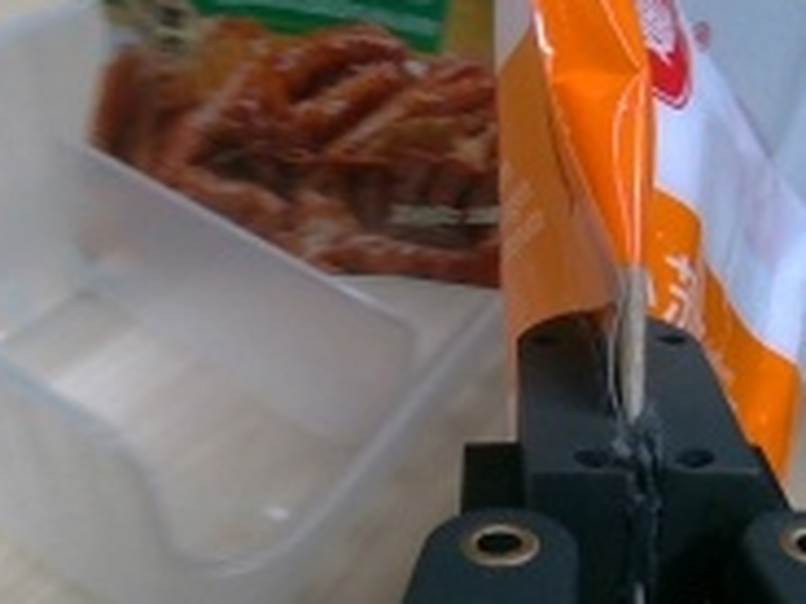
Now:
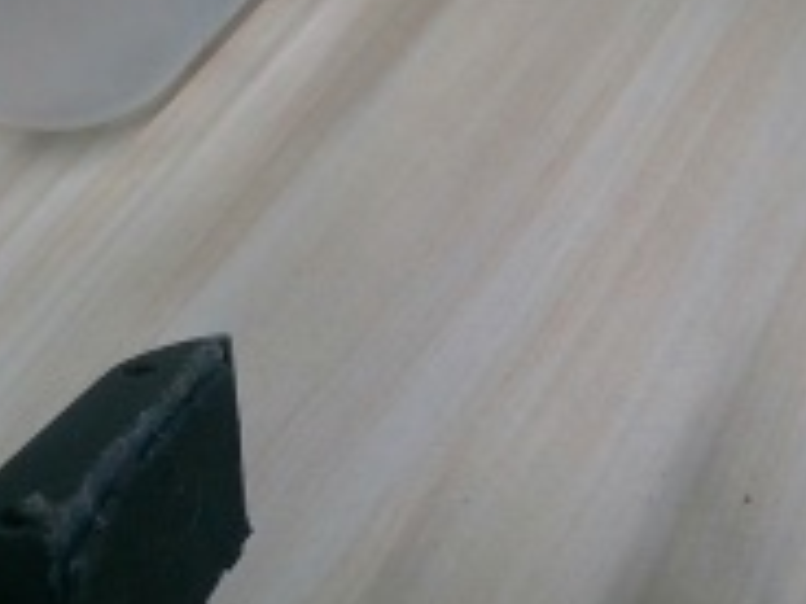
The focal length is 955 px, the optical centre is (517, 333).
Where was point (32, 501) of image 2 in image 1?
on the gripper
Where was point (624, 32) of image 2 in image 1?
hidden
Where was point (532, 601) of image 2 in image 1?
out of view
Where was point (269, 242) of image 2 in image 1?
out of view
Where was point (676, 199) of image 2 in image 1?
out of view
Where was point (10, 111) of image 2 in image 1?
out of view
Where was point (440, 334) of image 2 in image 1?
out of view
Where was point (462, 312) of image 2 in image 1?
out of view
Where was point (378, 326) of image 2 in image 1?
out of view
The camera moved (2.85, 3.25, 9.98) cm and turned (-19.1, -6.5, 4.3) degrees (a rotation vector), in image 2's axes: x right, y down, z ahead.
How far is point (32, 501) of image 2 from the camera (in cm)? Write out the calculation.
Same point in image 1: it moves with the camera, so can't triangulate
Depth ~ 6.2 cm
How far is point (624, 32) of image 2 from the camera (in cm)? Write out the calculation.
Same point in image 1: hidden, so can't triangulate
Depth ~ 18.6 cm
